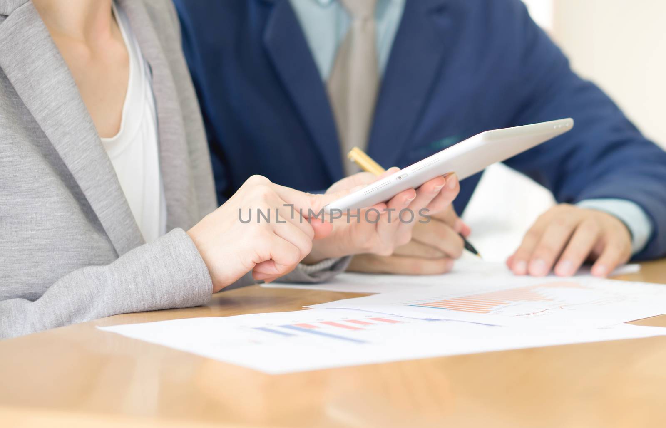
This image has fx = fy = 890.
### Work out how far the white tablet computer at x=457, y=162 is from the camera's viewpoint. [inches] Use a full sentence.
The white tablet computer at x=457, y=162 has a depth from the camera of 27.8 in.

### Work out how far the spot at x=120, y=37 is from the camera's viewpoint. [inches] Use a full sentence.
The spot at x=120, y=37 has a depth from the camera of 38.9 in.

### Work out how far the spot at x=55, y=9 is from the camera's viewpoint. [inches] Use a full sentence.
The spot at x=55, y=9 has a depth from the camera of 35.5 in.

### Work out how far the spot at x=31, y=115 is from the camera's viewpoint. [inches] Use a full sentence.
The spot at x=31, y=115 has a depth from the camera of 30.7 in.

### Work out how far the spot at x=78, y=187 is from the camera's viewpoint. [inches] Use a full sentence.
The spot at x=78, y=187 has a depth from the camera of 31.6 in.

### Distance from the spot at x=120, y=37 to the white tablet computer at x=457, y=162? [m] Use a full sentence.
The 3D distance between the white tablet computer at x=457, y=162 and the spot at x=120, y=37 comes to 0.466 m.

